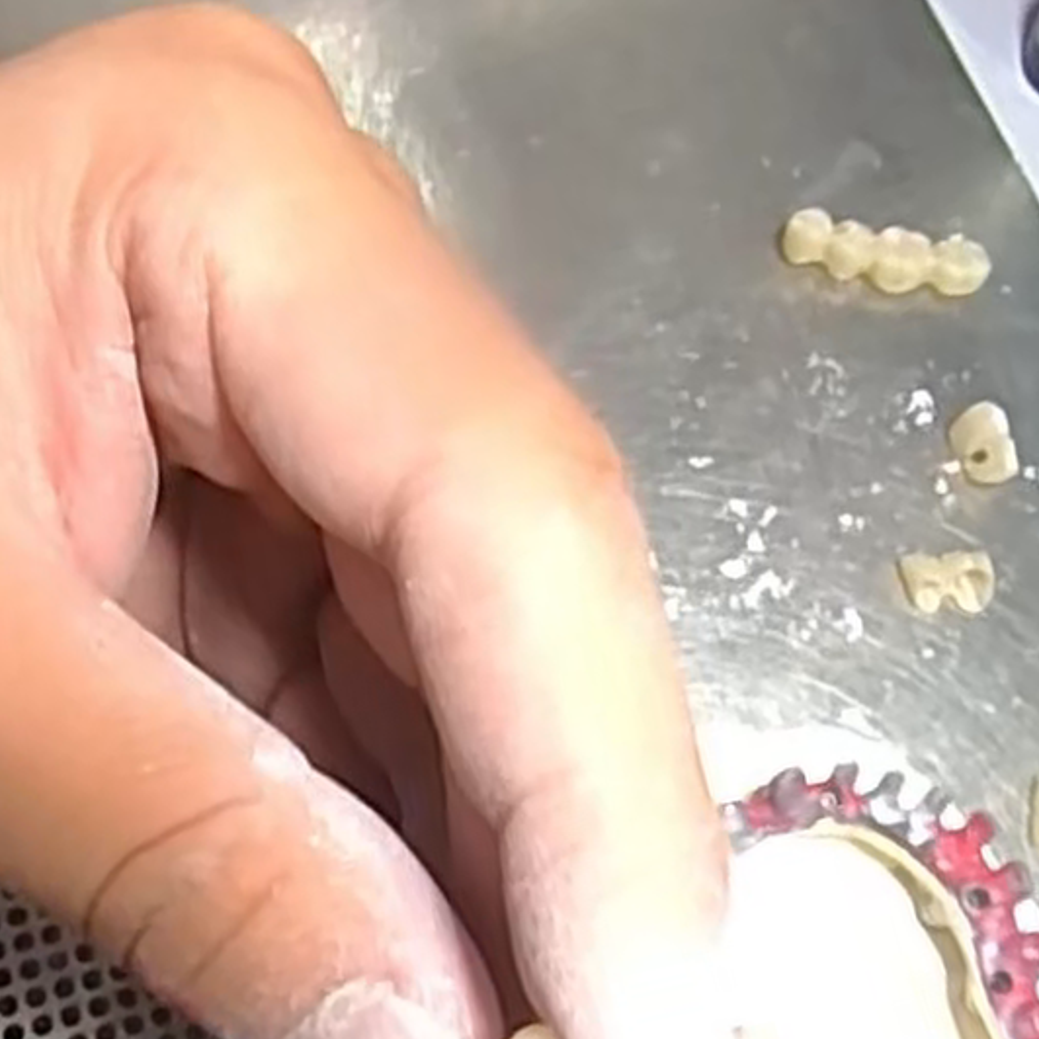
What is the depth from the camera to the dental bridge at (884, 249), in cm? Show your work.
Edge pixels: (778, 238), (988, 279)
Actual span parallel to the image plane ≈ 3.4 cm
Apparent span = √((988 − 778)² + (279 − 238)²) = 214 px
Focal length ≈ 1430 px
Depth = focal length × actual span / apparent span = 1430 × 3.4 / 214 = 22.7 cm
